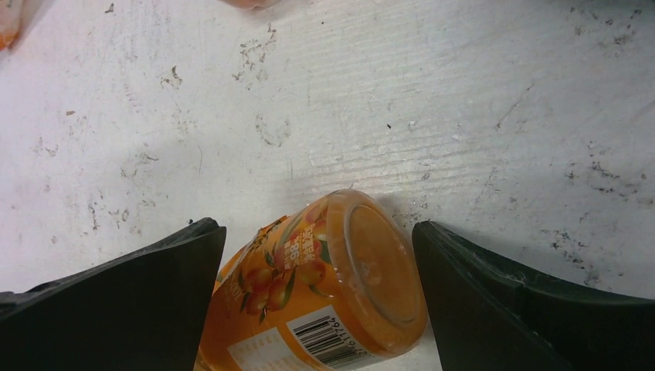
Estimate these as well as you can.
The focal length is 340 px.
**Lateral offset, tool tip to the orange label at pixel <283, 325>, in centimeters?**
left: 1.1cm

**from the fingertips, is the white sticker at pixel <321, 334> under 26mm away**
no

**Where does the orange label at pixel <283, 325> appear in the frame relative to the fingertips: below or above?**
below

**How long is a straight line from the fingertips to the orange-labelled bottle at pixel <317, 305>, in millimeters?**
50mm

